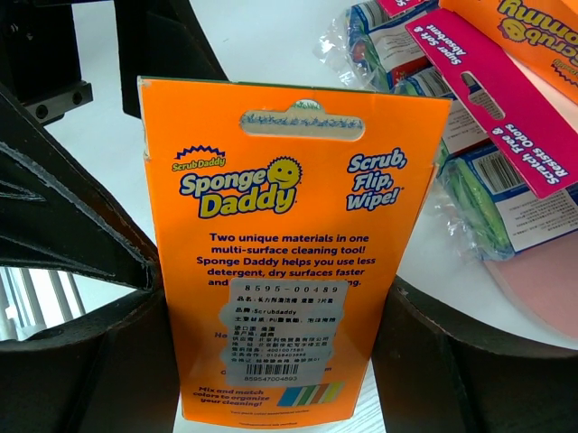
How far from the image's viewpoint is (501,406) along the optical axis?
0.187ft

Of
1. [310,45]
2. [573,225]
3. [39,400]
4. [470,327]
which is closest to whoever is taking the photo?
[39,400]

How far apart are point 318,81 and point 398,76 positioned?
12.7 centimetres

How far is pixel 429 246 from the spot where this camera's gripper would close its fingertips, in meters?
0.221

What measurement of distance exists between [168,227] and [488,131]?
0.437ft

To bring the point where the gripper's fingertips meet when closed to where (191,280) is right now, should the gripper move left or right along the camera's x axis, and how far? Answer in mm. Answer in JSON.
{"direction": "left", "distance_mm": 23}

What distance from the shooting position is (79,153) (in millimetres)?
412

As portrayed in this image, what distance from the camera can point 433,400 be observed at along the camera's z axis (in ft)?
0.255

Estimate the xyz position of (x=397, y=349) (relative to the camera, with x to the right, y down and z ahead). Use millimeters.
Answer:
(31, 38, 102)

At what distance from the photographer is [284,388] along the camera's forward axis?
0.117m

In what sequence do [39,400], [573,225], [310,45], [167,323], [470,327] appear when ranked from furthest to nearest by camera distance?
[310,45], [573,225], [167,323], [470,327], [39,400]

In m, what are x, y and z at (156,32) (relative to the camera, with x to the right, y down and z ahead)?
(-0.057, -0.081, 0.152)

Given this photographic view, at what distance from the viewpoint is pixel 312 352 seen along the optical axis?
0.362ft

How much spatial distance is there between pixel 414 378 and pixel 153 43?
6.43 inches

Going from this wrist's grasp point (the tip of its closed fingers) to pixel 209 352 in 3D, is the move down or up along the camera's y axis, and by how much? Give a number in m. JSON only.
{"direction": "down", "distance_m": 0.020}

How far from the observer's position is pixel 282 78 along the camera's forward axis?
1.301 ft

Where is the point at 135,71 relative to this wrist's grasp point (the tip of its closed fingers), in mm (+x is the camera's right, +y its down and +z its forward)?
(-69, -90, 18)

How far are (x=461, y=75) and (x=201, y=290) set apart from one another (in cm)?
14.3

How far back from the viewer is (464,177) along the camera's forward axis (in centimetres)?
25.0

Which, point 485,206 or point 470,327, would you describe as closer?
point 470,327

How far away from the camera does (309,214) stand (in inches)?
3.43

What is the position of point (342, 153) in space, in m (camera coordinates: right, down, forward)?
(0.012, -0.015, 0.081)

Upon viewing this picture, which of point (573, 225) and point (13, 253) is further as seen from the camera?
point (573, 225)

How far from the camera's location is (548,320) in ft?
0.880

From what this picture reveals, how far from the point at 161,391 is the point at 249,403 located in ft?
0.107

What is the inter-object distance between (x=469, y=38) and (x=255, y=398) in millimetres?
175

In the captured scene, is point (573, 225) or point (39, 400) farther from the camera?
point (573, 225)
